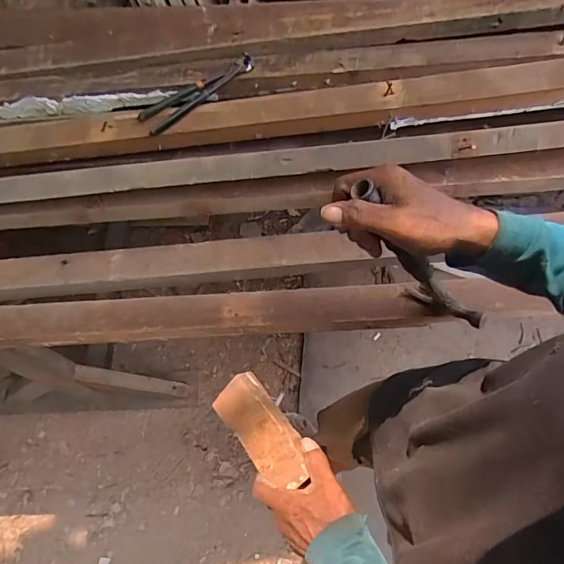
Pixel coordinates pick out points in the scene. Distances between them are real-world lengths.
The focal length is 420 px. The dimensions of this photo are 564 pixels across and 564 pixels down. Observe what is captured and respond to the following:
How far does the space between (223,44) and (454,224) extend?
0.60m

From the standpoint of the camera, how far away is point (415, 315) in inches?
24.61

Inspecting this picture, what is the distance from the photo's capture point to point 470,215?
0.36 meters

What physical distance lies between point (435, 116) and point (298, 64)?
257 mm

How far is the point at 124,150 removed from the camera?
2.457 ft

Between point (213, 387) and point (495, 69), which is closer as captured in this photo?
point (495, 69)

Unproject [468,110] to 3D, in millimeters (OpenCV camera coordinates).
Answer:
(317, -290, 713)

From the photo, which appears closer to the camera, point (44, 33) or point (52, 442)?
point (44, 33)

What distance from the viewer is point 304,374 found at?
1.40 metres

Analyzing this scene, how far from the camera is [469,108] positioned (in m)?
0.71

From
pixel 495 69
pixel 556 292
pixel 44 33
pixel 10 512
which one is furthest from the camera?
pixel 10 512

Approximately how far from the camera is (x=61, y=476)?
1.28 m

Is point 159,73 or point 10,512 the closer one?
point 159,73

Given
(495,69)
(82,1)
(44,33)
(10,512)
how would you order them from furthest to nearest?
1. (10,512)
2. (82,1)
3. (44,33)
4. (495,69)

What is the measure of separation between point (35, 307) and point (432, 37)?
2.666ft

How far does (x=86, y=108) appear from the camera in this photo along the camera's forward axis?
784 mm

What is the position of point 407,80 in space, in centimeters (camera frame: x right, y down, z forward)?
(20.9, -33.5, 69.8)

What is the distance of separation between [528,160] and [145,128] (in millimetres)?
658

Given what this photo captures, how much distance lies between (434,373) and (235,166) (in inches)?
17.25

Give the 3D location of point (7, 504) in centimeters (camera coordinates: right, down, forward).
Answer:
(-82.0, 66.6, 125.6)

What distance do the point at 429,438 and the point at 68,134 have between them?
0.72m

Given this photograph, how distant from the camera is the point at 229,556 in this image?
1176mm

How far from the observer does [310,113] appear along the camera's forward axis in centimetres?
70.1
